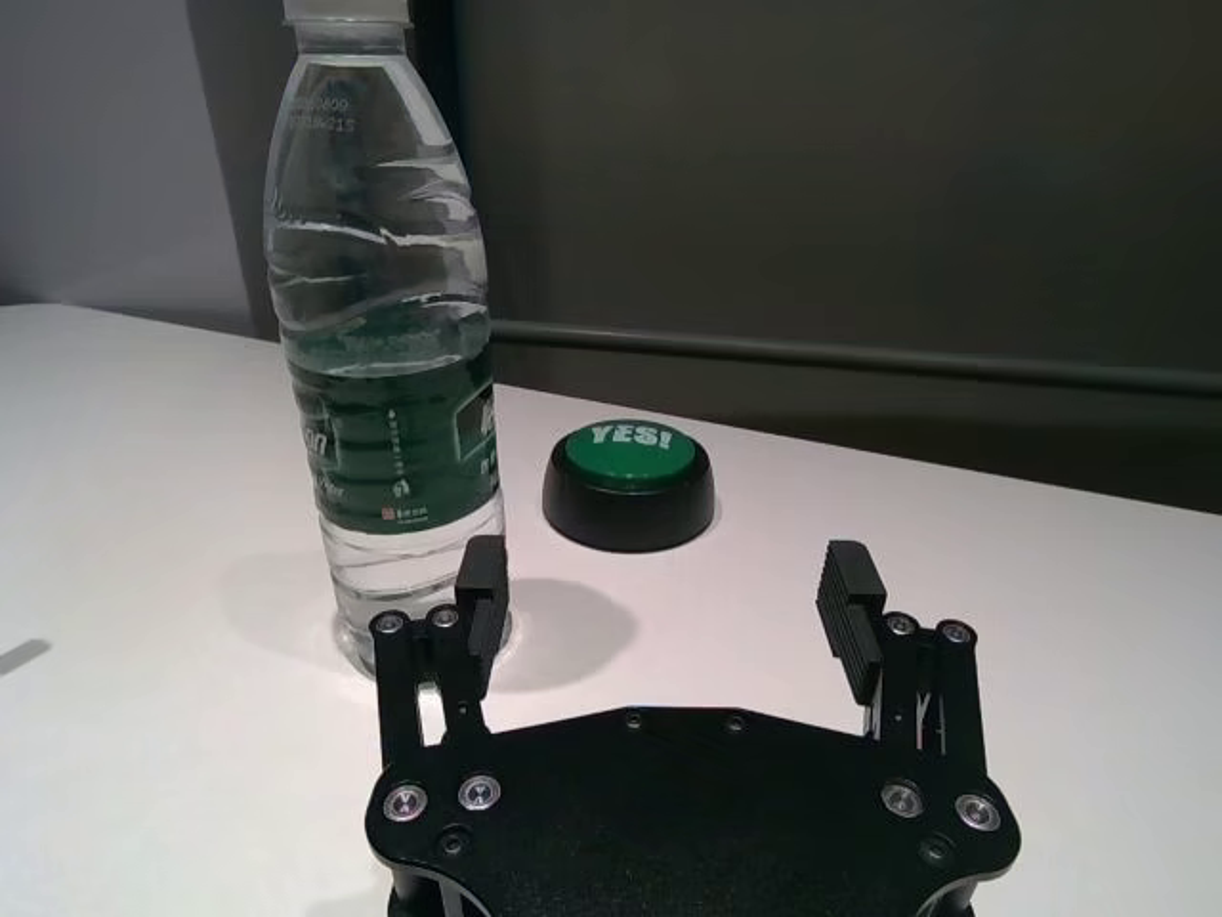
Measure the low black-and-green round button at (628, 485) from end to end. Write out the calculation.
Real size ~ 8.2 cm
Edge pixels: (545, 478), (712, 492)
Size in pixels = sqrt((712 - 545)**2 + (492 - 478)**2) = 168 px
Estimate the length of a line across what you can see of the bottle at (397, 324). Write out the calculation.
Real size ~ 5.8 cm
Edge pixels: (283, 343), (485, 310)
Size in pixels = sqrt((485 - 283)**2 + (343 - 310)**2) = 205 px
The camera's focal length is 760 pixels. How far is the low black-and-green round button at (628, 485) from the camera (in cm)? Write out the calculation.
Depth = focal length * real size / size in pixels = 760 * 8.2 / 168 = 37.1 cm
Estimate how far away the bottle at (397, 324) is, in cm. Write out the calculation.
Depth = focal length * real size / size in pixels = 760 * 5.8 / 205 = 21.5 cm
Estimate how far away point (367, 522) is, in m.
0.236
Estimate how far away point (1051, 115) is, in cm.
74.5
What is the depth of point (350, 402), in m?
0.215
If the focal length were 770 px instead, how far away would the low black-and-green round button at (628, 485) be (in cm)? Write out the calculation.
Depth = focal length * real size / size in pixels = 770 * 8.2 / 168 = 37.6 cm
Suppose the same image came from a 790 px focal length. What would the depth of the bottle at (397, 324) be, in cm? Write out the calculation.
Depth = focal length * real size / size in pixels = 790 * 5.8 / 205 = 22.4 cm
